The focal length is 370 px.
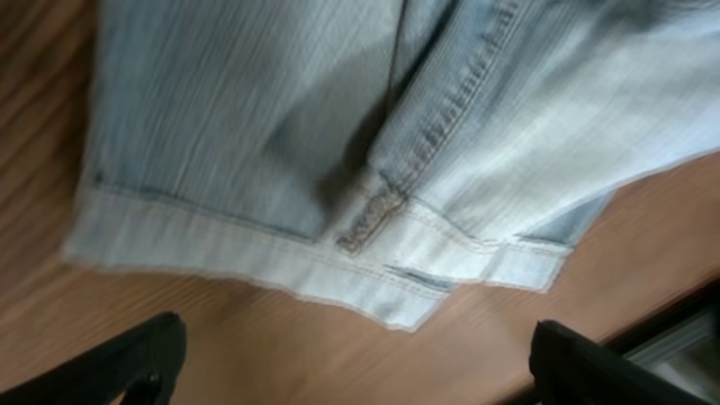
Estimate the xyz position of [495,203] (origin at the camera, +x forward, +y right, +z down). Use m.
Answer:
(0.179, 0.066, 0.000)

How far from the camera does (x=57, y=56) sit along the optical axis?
0.123m

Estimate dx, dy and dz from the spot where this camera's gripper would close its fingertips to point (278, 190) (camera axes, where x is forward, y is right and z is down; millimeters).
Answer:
(77, -38, -40)

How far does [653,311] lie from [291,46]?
1.312ft

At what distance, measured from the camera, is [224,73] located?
139 mm

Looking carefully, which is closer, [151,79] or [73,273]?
[151,79]

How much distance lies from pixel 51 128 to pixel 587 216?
0.870 ft

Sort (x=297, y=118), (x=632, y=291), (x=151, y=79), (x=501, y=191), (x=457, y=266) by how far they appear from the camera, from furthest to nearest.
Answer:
(x=632, y=291) → (x=457, y=266) → (x=501, y=191) → (x=297, y=118) → (x=151, y=79)

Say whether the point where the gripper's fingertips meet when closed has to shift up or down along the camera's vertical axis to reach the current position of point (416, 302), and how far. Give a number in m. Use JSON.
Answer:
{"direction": "down", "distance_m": 0.025}

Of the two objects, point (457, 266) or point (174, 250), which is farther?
point (457, 266)

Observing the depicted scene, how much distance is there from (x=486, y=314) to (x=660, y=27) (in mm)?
203

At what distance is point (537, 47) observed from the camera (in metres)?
0.148

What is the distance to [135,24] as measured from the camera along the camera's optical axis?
0.123 meters

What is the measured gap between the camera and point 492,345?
30.2 centimetres

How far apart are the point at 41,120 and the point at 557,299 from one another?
13.07 inches

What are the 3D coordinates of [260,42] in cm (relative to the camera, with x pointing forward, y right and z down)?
(13.6, -3.8, -6.0)

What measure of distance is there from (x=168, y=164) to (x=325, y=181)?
6.8 centimetres

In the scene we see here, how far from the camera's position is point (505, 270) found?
0.702 ft

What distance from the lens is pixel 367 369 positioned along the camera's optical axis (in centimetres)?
27.2

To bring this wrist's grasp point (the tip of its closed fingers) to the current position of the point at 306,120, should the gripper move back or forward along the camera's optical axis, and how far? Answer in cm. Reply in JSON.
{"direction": "forward", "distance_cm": 6.2}

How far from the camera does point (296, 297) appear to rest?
0.213 meters

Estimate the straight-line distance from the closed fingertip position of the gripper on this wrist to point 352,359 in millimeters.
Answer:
182

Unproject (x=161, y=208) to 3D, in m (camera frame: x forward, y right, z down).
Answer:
(0.161, -0.089, 0.002)

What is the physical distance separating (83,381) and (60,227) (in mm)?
125

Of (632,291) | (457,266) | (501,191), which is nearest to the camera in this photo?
(501,191)

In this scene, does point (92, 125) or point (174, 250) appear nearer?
point (92, 125)

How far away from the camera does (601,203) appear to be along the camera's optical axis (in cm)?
22.2
